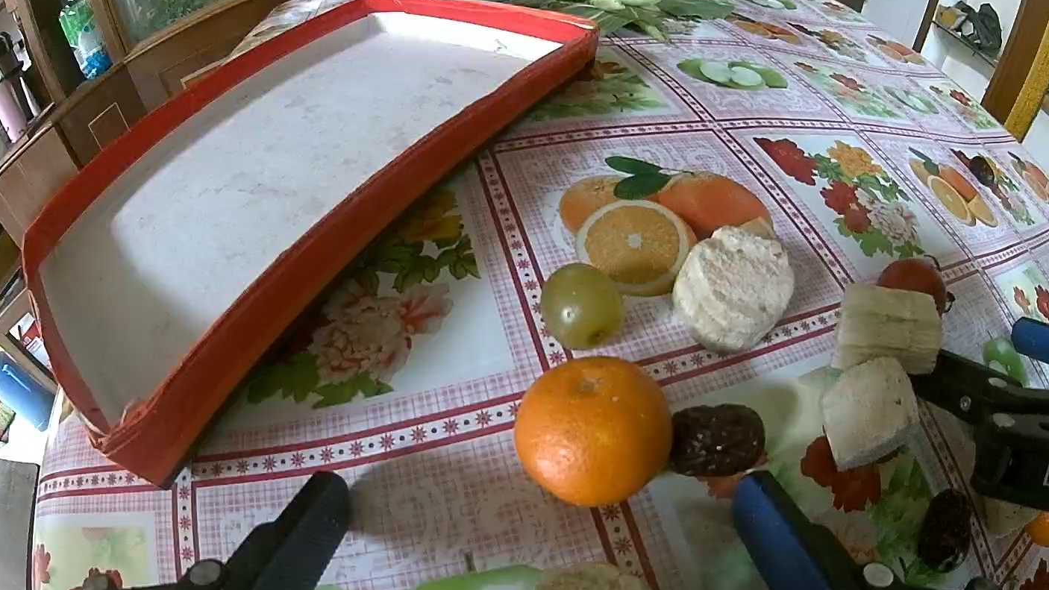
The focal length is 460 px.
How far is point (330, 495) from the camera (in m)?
0.093
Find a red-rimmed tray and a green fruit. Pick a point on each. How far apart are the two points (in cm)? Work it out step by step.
Red-rimmed tray: at (309, 232), depth ~ 11.0 cm
Green fruit: at (582, 306), depth ~ 12.1 cm
Offset in the image plane ~ 7.6 cm
Depth offset = 12.1 - 11.0 = 1.1 cm
Total distance = sqrt(offset in the image plane**2 + depth offset**2) = sqrt(7.6**2 + 1.1**2) = 7.7 cm
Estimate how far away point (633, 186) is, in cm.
17.7
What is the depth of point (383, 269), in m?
0.150
